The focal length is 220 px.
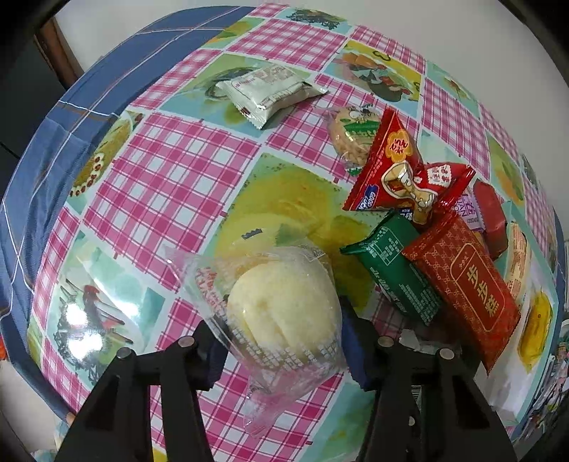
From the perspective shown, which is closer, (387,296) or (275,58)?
(387,296)

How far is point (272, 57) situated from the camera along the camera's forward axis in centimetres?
18.2

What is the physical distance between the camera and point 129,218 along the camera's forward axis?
136mm

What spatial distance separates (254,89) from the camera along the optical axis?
147mm

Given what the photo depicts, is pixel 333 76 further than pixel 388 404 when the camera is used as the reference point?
Yes

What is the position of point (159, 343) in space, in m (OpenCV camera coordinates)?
(-0.083, 0.067, 0.118)

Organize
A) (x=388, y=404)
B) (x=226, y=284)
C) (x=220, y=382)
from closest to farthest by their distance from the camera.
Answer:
1. (x=388, y=404)
2. (x=226, y=284)
3. (x=220, y=382)

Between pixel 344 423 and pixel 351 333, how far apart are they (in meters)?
0.096

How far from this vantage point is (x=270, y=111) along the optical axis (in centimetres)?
15.0

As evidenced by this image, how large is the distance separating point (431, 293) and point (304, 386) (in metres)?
0.096

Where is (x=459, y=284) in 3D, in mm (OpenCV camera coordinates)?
(108, 25, 101)

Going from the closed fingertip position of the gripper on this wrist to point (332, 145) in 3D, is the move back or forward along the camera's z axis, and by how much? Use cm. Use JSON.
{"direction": "forward", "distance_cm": 3.0}

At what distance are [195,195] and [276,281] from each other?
0.301 feet

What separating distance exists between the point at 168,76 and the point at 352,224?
0.260m

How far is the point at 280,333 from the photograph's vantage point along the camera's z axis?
0.088 metres

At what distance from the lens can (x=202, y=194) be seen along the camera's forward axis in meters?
0.144

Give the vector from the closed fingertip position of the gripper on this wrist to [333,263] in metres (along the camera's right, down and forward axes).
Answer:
(0.033, -0.022, 0.011)

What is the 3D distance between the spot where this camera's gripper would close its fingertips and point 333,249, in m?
0.048

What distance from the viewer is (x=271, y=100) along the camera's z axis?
14.7 cm

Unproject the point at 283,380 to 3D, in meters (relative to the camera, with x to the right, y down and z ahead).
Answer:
(0.000, 0.064, 0.089)

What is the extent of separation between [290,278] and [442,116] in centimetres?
27.6

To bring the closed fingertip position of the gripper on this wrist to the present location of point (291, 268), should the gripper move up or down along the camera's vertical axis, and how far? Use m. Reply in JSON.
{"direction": "up", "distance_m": 0.024}

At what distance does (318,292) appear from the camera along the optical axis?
3.78 inches

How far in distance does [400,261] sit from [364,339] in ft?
0.203

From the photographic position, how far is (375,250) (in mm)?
121

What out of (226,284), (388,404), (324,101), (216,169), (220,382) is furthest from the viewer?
(324,101)
